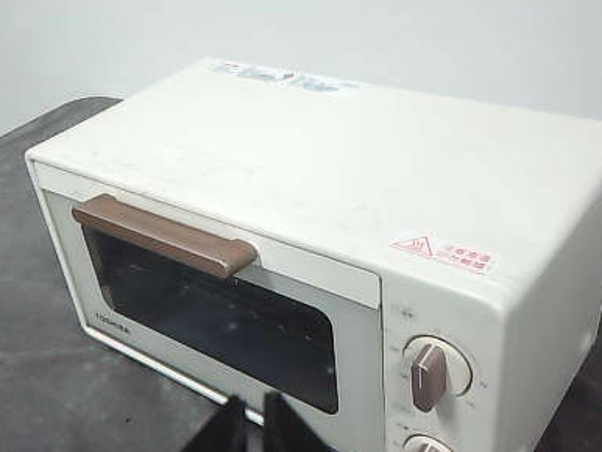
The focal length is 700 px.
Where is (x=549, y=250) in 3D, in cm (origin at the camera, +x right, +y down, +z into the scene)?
(12.0, 1.2, 35.3)

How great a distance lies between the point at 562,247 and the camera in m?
0.362

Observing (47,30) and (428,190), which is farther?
(47,30)

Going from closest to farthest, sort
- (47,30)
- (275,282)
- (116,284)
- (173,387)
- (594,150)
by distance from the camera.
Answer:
(275,282), (594,150), (116,284), (173,387), (47,30)

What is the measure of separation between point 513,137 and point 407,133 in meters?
0.064

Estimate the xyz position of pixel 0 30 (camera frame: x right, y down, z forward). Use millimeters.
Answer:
(-502, -328, 1161)

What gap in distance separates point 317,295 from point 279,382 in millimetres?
97

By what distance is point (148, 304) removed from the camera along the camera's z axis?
513 millimetres

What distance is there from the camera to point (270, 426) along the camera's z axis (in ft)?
0.352

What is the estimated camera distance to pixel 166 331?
0.508 metres

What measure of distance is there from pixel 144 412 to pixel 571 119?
0.374 metres

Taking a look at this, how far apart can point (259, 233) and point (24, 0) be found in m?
0.898

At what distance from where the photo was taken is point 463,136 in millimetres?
455

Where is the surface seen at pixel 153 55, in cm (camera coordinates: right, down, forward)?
(-21.3, -24.7, 101.4)

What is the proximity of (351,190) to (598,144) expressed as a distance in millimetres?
150

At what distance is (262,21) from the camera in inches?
34.92

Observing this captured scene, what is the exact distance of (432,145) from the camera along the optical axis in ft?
1.468

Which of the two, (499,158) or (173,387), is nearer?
(499,158)

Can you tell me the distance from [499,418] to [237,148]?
9.10 inches

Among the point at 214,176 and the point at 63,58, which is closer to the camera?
the point at 214,176

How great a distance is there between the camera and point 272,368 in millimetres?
450

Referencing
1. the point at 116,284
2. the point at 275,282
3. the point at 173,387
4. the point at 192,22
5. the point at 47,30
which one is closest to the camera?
the point at 275,282

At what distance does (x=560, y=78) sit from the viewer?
0.744m
